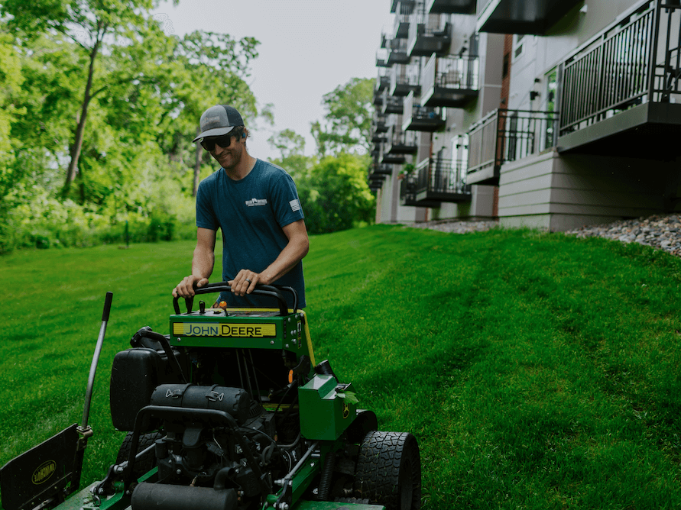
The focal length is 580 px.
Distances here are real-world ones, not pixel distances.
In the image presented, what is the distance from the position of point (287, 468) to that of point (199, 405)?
586 mm

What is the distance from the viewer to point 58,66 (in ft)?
92.2

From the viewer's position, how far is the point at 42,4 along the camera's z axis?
26063mm

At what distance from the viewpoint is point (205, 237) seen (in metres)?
3.47

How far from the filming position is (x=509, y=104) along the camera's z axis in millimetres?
16638

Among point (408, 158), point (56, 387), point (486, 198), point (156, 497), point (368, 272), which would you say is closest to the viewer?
point (156, 497)

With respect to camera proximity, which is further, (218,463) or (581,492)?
(581,492)

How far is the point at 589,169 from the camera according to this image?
31.7ft

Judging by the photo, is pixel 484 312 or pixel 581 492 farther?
pixel 484 312

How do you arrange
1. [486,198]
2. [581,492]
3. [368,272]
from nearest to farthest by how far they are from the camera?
[581,492]
[368,272]
[486,198]

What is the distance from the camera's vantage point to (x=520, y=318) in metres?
5.84

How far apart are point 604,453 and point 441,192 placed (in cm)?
1714

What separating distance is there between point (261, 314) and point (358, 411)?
945mm

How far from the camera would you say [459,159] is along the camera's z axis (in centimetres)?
2161

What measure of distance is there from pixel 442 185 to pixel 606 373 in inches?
693

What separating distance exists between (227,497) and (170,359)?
2.61 ft

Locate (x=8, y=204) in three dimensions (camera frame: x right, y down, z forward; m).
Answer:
(-10.90, -1.65, 19.19)

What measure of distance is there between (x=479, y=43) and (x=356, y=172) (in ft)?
95.0

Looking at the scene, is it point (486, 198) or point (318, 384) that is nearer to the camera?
point (318, 384)

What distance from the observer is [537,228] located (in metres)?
10.2

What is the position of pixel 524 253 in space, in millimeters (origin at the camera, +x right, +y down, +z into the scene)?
(2584, -27, 8048)

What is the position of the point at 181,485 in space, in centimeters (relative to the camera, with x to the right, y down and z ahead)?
(-68, 98, 247)

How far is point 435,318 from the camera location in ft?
21.0
